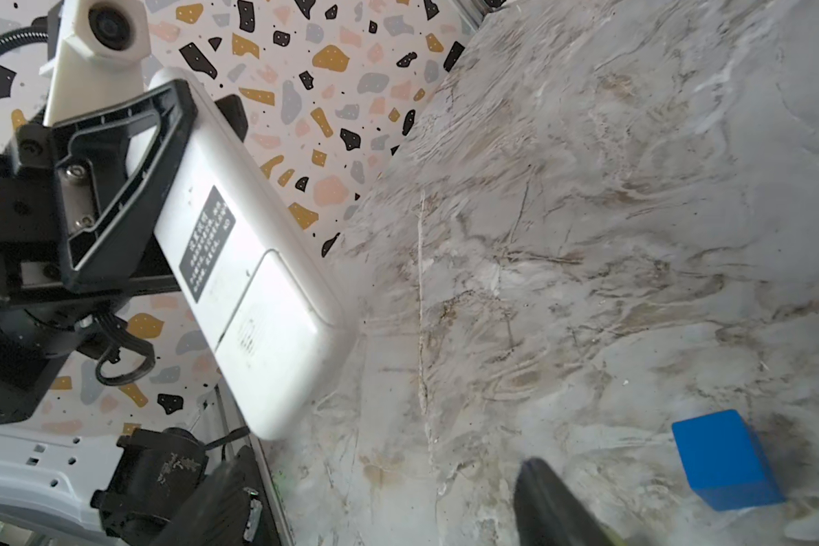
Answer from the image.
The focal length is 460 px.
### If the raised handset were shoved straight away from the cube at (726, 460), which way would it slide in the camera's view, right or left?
Left

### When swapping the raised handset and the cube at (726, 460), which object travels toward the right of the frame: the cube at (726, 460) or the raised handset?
The raised handset

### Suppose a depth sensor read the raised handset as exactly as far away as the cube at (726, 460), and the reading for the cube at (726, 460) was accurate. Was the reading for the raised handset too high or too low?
Too high

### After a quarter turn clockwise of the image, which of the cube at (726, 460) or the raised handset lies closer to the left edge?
The cube

